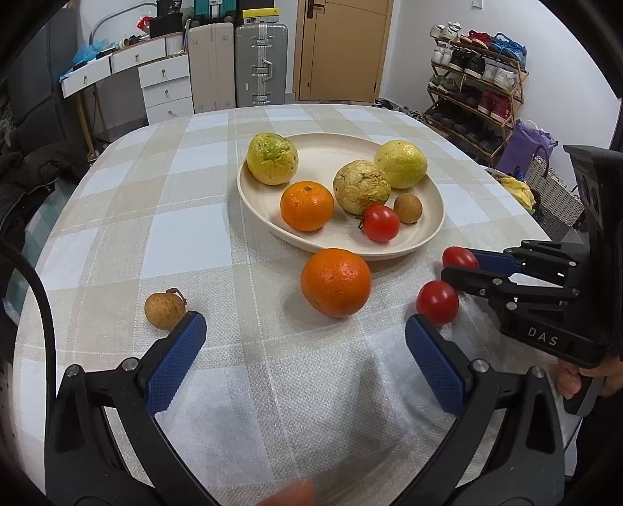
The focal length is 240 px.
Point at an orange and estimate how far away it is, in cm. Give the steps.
Position in the image: (336, 278)
Edge pixels: (304, 266), (367, 298)
Apparent size = √((367 - 304)² + (298 - 266)²) = 71 px
True size ≈ 4.6 cm
Depth = focal length × true size / apparent size = 240 × 4.6 / 71 = 15.5 cm
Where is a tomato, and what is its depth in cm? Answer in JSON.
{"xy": [438, 299], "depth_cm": 15.1}
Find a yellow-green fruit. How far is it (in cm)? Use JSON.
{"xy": [271, 155], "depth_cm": 23.3}
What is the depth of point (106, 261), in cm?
18.4
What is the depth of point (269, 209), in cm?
24.2
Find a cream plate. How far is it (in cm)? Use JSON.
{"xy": [323, 153], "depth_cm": 32.6}
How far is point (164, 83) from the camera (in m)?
1.32
